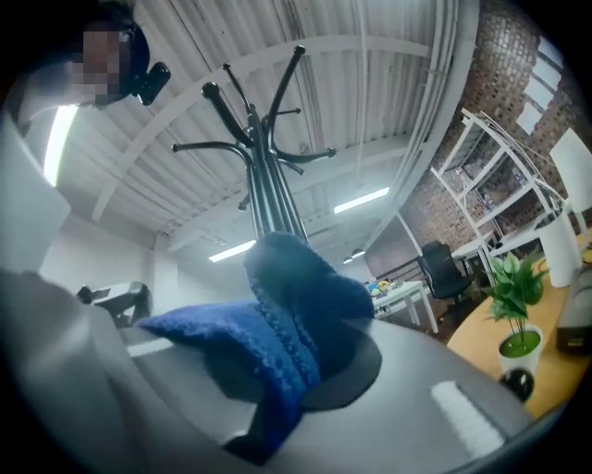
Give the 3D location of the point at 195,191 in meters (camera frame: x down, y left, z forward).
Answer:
(-0.690, 1.679, 1.916)

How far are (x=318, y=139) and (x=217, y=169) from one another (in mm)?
1542

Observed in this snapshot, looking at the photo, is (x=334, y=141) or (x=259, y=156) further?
(x=334, y=141)

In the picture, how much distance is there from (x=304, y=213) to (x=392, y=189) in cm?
231.7

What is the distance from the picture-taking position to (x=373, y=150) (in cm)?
194.7

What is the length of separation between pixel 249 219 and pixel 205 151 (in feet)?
5.840

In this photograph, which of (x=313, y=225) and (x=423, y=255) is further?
(x=313, y=225)

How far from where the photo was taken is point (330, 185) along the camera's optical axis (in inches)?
111.00

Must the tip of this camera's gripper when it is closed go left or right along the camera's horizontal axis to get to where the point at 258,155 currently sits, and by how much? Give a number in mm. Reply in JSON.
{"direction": "left", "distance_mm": 57}

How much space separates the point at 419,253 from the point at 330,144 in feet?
11.471

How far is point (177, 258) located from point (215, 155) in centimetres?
262.0

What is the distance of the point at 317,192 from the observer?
290.6cm

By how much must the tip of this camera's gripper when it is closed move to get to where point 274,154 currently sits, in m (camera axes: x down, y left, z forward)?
(-0.178, 0.032, 0.095)

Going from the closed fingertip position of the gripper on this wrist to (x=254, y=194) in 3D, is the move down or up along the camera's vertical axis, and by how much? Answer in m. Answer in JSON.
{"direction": "up", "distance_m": 0.104}

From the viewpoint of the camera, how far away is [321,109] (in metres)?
1.414

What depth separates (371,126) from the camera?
5.749ft

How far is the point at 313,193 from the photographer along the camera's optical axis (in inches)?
114.72

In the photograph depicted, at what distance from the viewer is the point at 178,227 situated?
96.14 inches

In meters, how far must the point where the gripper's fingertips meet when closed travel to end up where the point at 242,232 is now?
3.634

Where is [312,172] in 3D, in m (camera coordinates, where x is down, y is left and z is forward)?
(-0.942, -0.206, 2.050)

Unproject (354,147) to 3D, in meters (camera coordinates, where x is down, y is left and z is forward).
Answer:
(-1.446, -0.940, 2.040)

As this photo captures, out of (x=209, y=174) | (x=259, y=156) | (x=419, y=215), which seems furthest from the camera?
(x=419, y=215)

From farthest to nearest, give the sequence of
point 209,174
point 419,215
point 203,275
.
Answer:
1. point 203,275
2. point 419,215
3. point 209,174

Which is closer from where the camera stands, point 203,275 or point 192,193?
point 192,193

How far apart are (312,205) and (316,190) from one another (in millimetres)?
532

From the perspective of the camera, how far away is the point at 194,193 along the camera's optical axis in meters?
1.956

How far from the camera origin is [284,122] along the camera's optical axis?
147.7 centimetres
